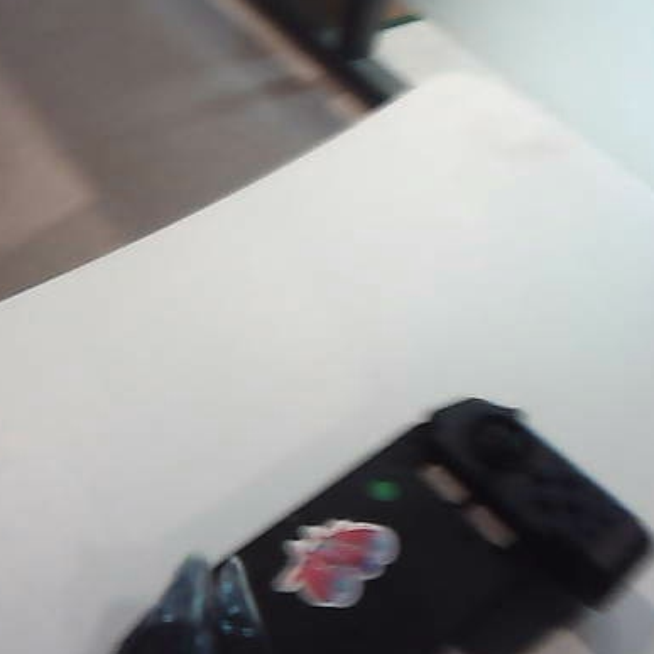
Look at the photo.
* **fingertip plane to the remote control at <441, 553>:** 16.3 cm.
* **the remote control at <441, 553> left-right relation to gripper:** Right.
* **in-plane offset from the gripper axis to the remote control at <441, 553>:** Right by 7.3 cm, then down by 17.4 cm.
